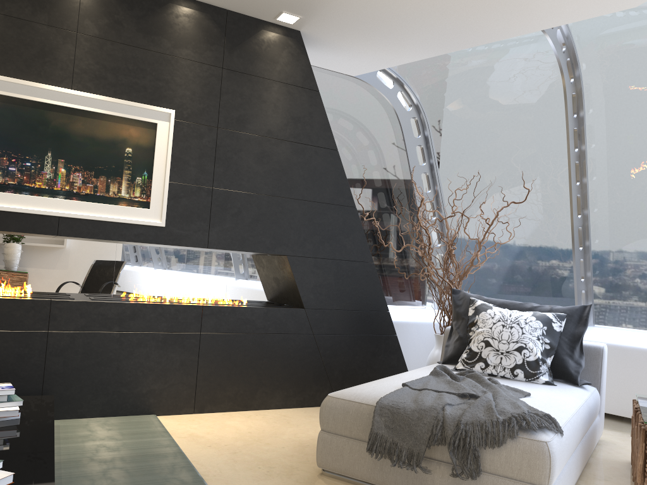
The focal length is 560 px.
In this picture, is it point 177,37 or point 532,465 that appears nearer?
point 532,465

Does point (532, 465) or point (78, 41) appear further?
point (78, 41)

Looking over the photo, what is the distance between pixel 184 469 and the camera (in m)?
2.83

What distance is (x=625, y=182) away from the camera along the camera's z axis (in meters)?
4.84

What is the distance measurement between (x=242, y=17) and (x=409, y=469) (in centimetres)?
326

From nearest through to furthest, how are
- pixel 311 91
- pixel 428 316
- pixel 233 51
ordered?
1. pixel 233 51
2. pixel 311 91
3. pixel 428 316

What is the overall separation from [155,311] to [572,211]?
3.58 metres

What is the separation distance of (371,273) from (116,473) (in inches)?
99.4

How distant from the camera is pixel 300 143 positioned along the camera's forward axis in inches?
170

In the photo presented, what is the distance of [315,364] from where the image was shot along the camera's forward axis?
14.3 ft

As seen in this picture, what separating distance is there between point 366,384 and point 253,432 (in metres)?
0.90

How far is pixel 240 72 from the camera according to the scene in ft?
13.5

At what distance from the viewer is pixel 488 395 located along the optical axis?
2702 millimetres

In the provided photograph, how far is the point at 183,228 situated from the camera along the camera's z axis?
12.8 ft

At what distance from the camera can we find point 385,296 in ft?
19.1

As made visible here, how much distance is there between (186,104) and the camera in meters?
3.91

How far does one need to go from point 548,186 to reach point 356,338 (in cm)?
239

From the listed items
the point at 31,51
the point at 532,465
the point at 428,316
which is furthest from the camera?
the point at 428,316

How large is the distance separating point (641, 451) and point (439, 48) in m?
3.16

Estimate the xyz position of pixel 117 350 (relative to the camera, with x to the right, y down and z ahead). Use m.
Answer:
(-1.35, 0.71, 3.67)

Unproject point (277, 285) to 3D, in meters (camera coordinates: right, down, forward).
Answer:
(-0.38, 0.35, 4.63)

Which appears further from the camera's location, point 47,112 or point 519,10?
point 519,10

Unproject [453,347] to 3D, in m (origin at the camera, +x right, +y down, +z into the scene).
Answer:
(0.95, 0.77, 4.08)
